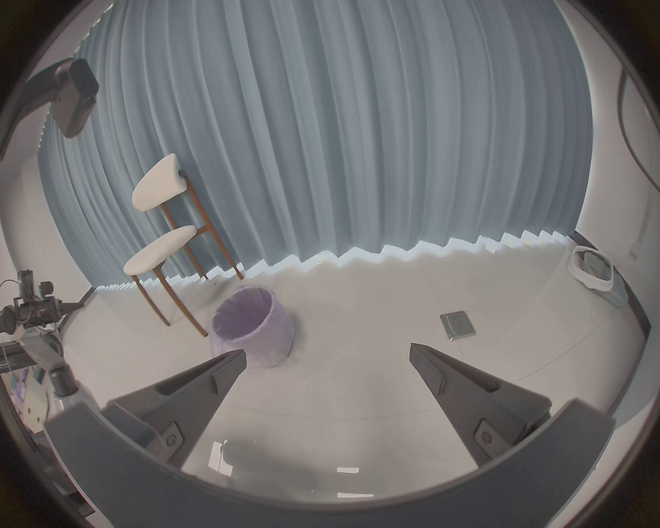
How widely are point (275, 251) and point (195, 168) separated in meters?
0.630

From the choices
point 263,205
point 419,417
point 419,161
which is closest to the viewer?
point 419,417

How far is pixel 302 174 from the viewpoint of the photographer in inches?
31.12

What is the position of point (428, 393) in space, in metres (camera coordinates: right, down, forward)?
(0.293, 0.382, 0.415)

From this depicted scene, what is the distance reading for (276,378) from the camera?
1.706ft

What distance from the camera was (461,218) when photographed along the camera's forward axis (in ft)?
2.808

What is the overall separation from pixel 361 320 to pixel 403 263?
0.420m

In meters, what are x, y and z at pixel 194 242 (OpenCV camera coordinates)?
(-0.884, -0.143, 0.990)

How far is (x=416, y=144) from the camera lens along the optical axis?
664 millimetres

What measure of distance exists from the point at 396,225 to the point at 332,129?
1.875 feet

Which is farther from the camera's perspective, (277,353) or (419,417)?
(277,353)

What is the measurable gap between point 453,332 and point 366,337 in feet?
1.085

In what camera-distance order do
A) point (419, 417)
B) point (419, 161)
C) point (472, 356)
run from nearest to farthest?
point (419, 417), point (472, 356), point (419, 161)

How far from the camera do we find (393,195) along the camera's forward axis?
81.6 centimetres

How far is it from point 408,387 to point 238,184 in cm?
106.0

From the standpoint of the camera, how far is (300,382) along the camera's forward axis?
50.2cm

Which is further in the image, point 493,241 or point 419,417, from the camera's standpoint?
point 493,241

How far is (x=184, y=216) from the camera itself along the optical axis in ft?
2.849

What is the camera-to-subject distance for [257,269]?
106.8 centimetres

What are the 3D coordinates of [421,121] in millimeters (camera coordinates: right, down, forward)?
(410, -634, 601)

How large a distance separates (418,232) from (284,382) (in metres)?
0.963

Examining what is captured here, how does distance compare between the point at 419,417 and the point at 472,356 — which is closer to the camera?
the point at 419,417

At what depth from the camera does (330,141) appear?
701mm
